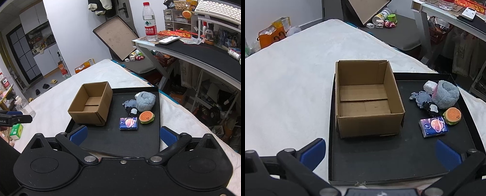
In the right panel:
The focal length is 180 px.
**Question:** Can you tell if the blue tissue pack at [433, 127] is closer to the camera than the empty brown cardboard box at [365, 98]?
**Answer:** Yes.

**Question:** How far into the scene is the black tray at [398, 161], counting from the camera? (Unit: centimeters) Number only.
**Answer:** 41.2

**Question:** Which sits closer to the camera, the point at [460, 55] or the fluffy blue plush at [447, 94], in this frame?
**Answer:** fluffy blue plush at [447, 94]

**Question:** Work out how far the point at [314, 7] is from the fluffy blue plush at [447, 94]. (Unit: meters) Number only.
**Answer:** 1.737

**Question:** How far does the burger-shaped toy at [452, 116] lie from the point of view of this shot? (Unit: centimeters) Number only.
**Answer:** 47.2

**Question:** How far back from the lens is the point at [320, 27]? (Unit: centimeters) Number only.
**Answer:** 87.6

